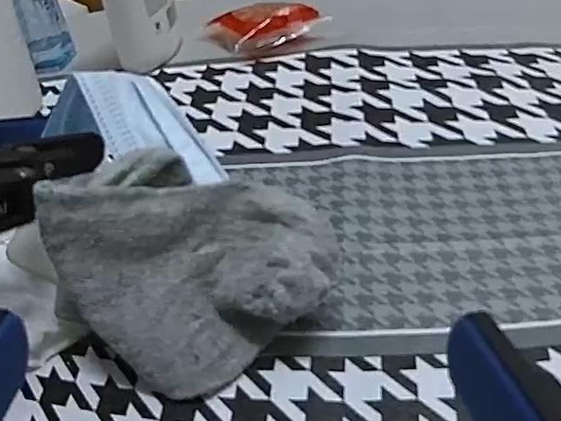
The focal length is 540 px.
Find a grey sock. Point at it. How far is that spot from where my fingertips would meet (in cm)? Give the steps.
Where the fingertips would meet: pixel (241, 311), depth ≈ 12.9 cm
Grey sock: pixel (183, 277), depth ≈ 17.5 cm
Forward = object depth - fingertip depth = 17.5 - 12.9 = 4.6 cm
Right of the fingertips ≈ -1.9 cm
Down from the fingertips ≈ 0.1 cm
Distance = √(forward² + right² + down²) = √(4.6² + (-1.9)² + 0.1²) = 5.0 cm
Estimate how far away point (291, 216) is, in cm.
17.5
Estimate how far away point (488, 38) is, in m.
0.353
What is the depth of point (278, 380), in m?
0.172
